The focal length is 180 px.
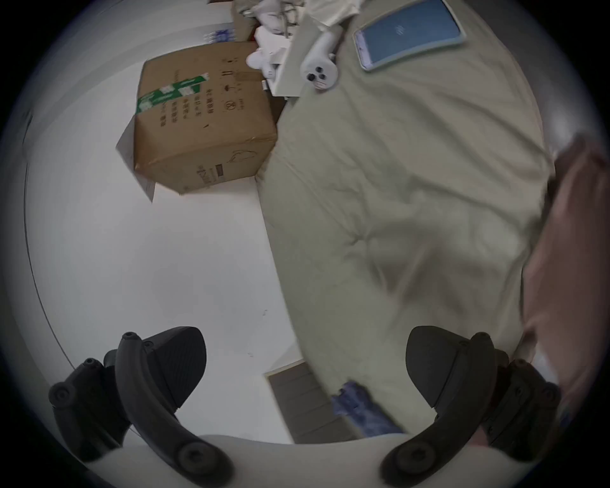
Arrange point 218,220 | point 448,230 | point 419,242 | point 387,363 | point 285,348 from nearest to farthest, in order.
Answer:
point 448,230
point 419,242
point 387,363
point 218,220
point 285,348

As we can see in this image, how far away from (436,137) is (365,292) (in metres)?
0.280

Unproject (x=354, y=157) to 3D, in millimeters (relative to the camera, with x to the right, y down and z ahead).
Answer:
(79, -139, 262)

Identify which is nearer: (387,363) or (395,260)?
(395,260)

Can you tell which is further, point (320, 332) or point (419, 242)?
point (320, 332)

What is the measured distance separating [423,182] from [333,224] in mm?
217

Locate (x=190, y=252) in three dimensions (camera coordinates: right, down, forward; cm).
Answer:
(-72.7, 5.3, 99.6)

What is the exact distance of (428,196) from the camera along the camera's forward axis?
0.557 ft

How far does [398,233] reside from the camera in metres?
0.226

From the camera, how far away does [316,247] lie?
0.483m

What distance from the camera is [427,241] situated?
186 mm

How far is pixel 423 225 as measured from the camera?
7.34 inches

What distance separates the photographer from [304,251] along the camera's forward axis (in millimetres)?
571

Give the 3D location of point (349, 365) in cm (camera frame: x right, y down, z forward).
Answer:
(13.3, 36.5, 45.5)

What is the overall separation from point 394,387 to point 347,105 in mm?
539

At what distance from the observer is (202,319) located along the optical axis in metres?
1.062

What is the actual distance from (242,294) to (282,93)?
1154mm

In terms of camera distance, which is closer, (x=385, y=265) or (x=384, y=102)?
(x=384, y=102)

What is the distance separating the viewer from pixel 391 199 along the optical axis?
0.222m

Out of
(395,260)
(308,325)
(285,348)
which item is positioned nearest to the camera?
(395,260)

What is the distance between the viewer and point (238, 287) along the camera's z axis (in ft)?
3.752

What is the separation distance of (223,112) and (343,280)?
24.63 inches

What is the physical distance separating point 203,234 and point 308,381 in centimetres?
129.1
